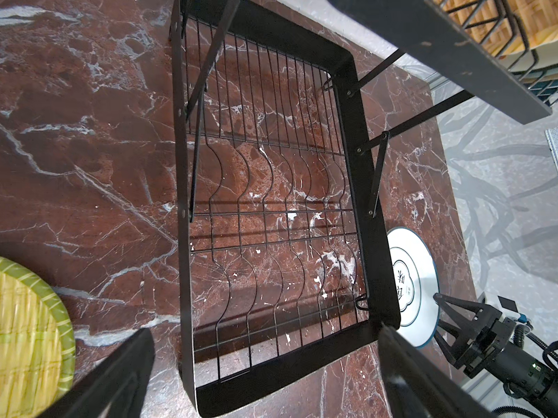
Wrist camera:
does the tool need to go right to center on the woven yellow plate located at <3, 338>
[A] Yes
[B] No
[B] No
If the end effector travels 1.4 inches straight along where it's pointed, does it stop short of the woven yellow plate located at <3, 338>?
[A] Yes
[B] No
[A] Yes
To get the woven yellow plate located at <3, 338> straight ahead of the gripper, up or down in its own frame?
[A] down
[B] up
[A] down
